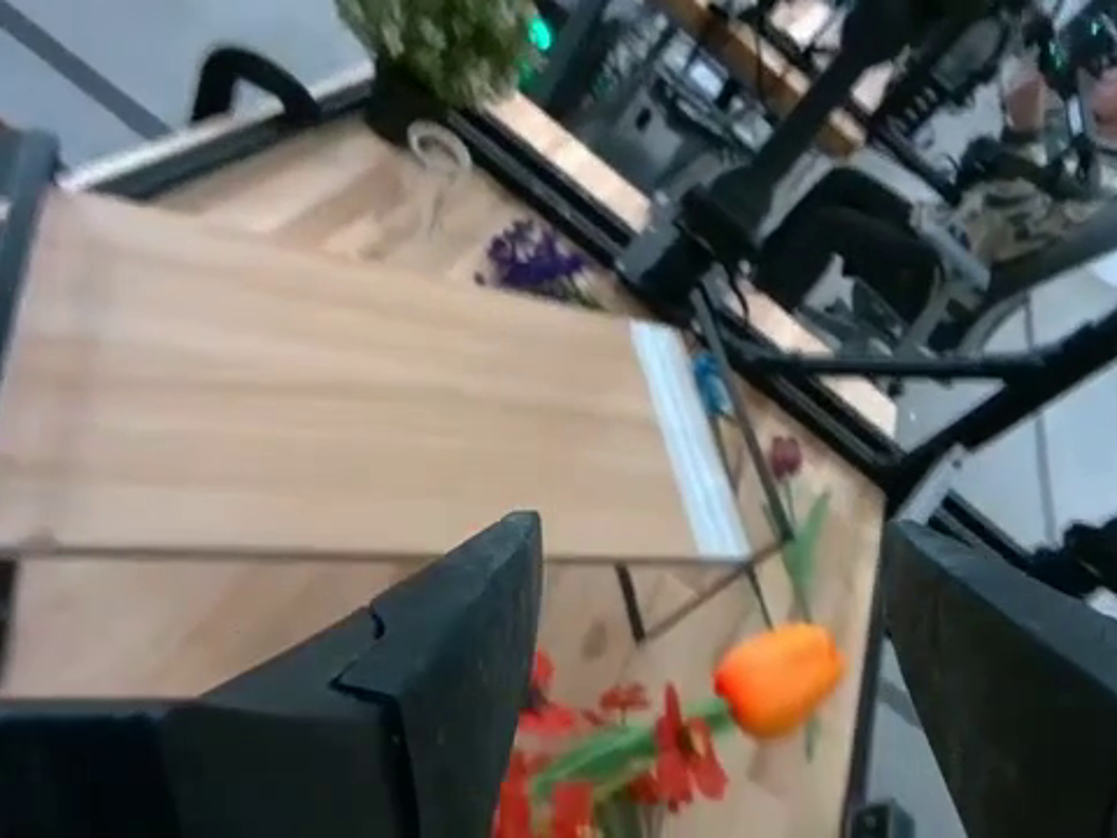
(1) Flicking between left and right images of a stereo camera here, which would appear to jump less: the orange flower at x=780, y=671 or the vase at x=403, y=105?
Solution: the vase
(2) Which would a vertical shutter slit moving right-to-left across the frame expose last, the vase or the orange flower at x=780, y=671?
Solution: the vase
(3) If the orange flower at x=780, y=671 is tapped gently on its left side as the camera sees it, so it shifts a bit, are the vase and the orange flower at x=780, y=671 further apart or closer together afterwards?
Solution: further apart
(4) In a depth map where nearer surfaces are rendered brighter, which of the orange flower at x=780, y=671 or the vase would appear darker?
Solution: the vase
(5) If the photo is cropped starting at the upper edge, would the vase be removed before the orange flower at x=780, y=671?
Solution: yes
